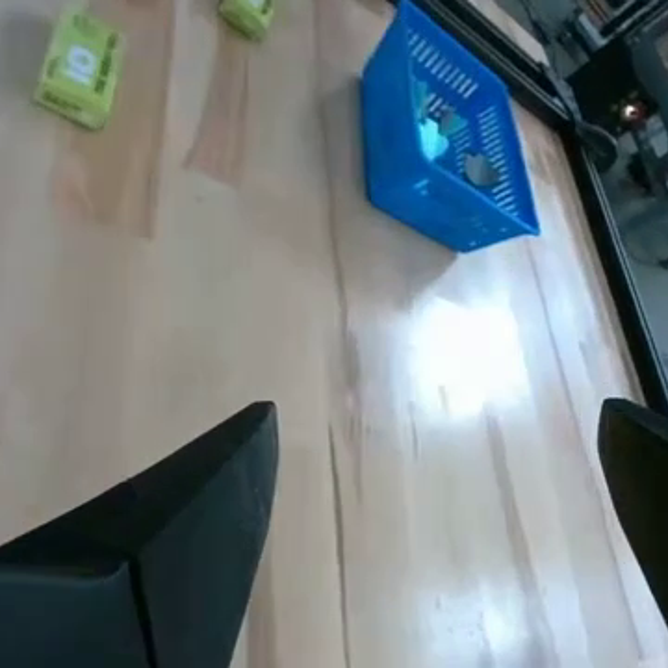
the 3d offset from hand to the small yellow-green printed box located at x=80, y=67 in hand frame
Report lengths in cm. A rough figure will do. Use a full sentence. Expressed in the hand's own frame, the displacement to the small yellow-green printed box located at x=80, y=67 is 14 cm to the left, 7 cm up and 17 cm forward.
